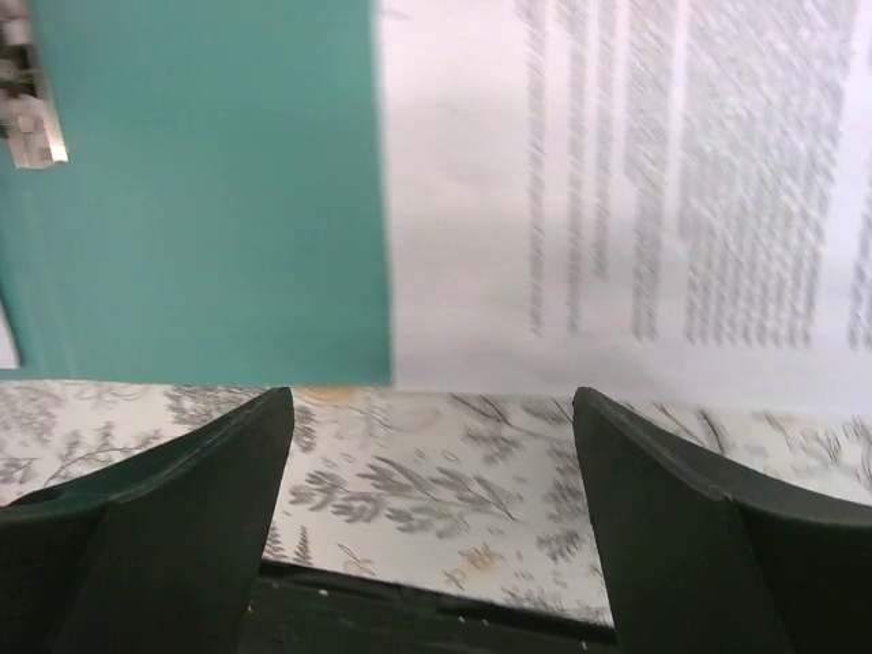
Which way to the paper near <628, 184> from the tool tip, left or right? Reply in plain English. Aligning the TCP with the paper near <628, 184> requires a shift to the right.
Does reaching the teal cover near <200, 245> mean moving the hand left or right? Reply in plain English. To line up with the teal cover near <200, 245>, the gripper must shift left.
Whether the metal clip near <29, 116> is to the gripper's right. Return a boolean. false
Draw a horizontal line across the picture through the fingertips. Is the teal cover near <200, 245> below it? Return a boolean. False.
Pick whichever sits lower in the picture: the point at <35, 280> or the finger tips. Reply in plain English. The finger tips are lower in the picture.
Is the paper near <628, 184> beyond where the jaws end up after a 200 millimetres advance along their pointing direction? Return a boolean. false
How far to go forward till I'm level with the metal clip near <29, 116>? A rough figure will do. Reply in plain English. Projected onto the approach axis, the distance from the fingertips to the metal clip near <29, 116> comes to 147 millimetres.
